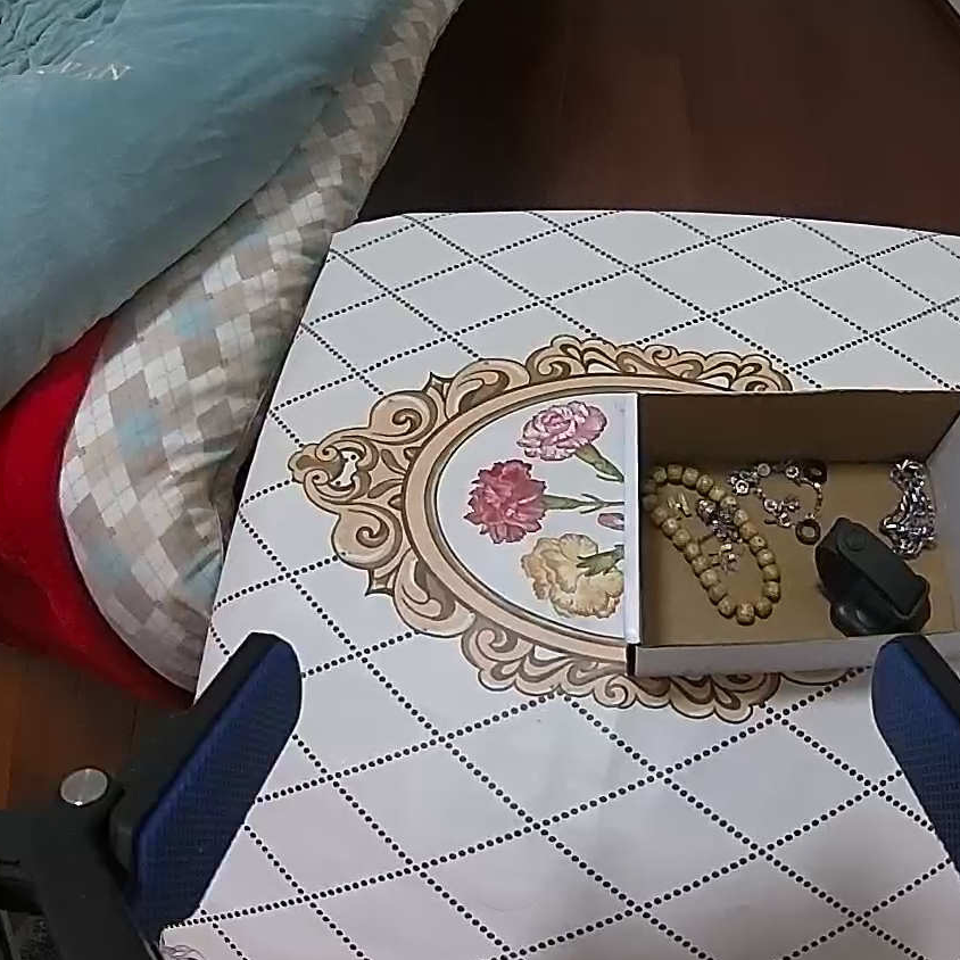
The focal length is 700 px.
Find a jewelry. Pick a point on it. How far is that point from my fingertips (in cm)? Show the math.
Where the fingertips would meet: pixel (580, 616), depth: about 13.1 cm
Jewelry: pixel (668, 512), depth: about 36.8 cm
Ahead = object depth - fingertip depth = 36.8 - 13.1 = 23.7 cm
Right of the fingertips: about 4.6 cm
Down from the fingertips: about 0.7 cm
Straight-line distance = sqrt(ahead^2 + right^2 + down^2) = sqrt(23.7^2 + 4.6^2 + 0.7^2) = 24.2 cm
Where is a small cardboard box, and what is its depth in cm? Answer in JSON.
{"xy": [858, 435], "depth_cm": 35.0}
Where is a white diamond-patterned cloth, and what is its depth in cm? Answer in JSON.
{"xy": [478, 907], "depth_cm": 27.4}
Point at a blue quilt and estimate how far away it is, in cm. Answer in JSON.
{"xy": [131, 80], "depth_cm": 38.1}
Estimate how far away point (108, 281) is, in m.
0.385
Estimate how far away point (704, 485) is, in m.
0.367
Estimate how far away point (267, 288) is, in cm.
48.1
